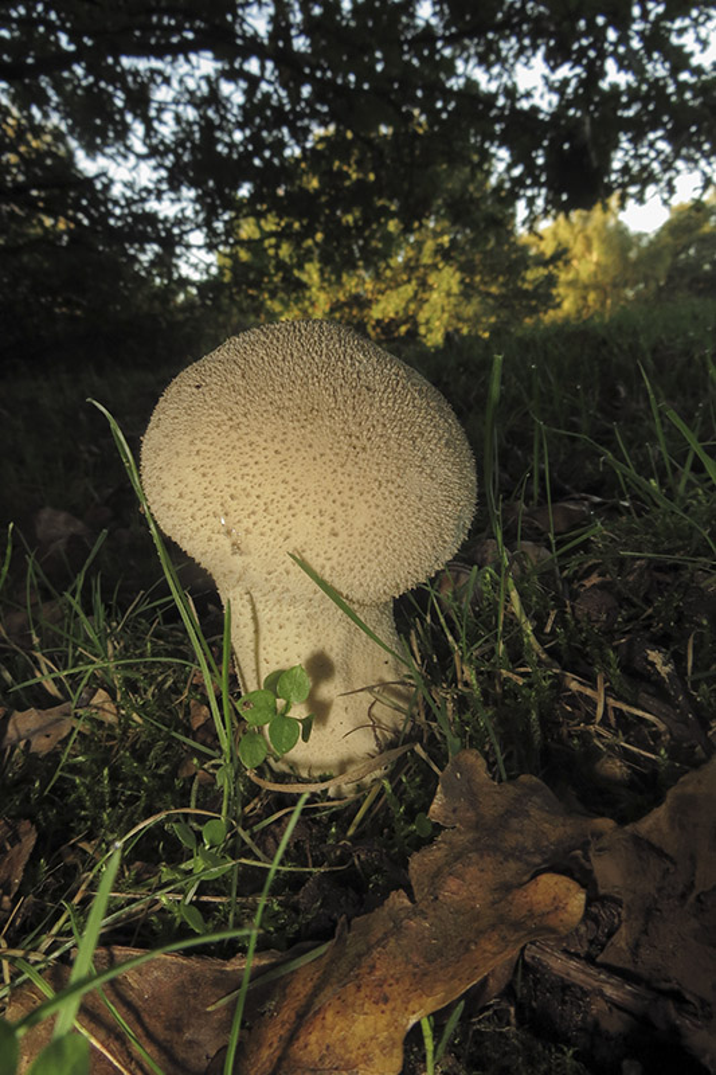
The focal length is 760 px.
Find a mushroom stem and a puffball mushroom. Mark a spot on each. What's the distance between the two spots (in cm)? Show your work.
Mushroom stem: pixel (332, 669), depth ≈ 14.5 cm
Puffball mushroom: pixel (315, 503), depth ≈ 12.4 cm
Difference across the image ≈ 3.1 cm
Depth difference = 14.5 - 12.4 = 2.1 cm
Straight-line distance = √(difference across the image² + depth difference²) = √(3.1² + 2.1²) = 3.7 cm
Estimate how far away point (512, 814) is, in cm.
11.4
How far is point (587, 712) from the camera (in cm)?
13.9
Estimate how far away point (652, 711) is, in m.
0.13
